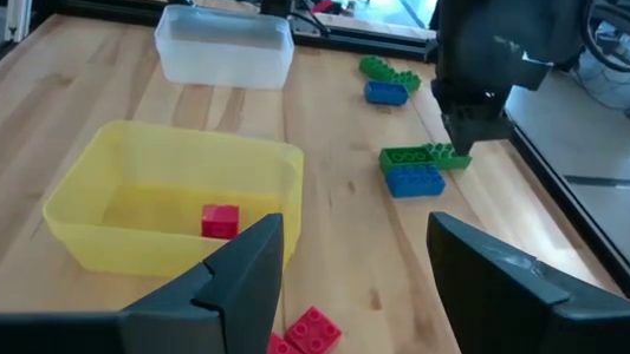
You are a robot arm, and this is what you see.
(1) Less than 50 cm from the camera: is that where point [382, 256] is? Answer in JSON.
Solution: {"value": true}
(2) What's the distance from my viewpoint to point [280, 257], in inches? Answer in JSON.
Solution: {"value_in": 4.0}
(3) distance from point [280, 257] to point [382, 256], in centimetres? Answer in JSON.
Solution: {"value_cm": 29.4}
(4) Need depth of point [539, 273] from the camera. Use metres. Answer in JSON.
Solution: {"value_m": 0.071}
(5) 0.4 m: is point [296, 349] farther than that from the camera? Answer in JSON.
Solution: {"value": false}
